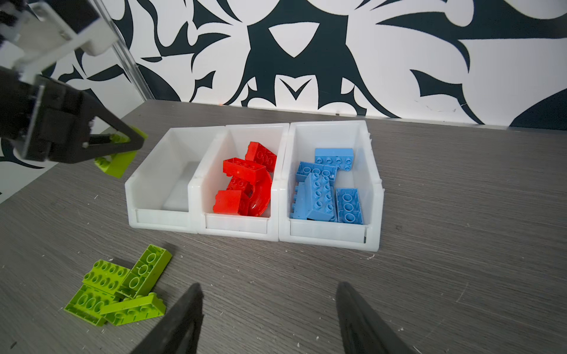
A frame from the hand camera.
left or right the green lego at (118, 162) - Left.
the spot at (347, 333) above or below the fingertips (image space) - Below.
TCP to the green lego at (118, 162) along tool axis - 18 centimeters.
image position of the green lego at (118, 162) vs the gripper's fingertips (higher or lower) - Higher.
